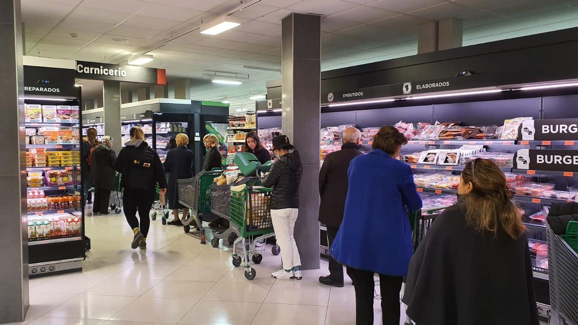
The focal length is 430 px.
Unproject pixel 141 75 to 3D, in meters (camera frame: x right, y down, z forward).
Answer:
(-3.06, -1.80, 8.91)

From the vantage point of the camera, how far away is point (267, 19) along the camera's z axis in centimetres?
662

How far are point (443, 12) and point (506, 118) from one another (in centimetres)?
203

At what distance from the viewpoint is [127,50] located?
9453mm

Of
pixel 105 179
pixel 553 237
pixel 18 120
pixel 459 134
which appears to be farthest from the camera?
pixel 105 179

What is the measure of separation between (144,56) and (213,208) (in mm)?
4658

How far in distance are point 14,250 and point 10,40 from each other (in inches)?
74.3

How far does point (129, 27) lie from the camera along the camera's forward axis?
24.1 ft

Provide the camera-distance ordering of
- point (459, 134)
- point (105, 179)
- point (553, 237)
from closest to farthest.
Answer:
point (553, 237), point (459, 134), point (105, 179)

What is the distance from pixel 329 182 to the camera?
15.5 ft

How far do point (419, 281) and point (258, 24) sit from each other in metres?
5.74

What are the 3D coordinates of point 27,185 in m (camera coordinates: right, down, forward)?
(-3.21, 0.28, 5.30)

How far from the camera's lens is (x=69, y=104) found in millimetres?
5520

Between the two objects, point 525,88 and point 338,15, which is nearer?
point 525,88

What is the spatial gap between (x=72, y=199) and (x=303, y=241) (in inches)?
121

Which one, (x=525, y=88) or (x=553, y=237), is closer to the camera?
(x=553, y=237)

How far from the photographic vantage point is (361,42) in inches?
327

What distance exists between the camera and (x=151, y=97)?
16688 mm

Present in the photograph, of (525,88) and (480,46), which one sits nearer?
(525,88)

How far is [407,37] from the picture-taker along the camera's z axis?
7973 mm

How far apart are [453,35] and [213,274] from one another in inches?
198

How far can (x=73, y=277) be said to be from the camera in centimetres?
524

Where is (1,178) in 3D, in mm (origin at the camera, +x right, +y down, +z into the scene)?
(-2586, 143, 3871)
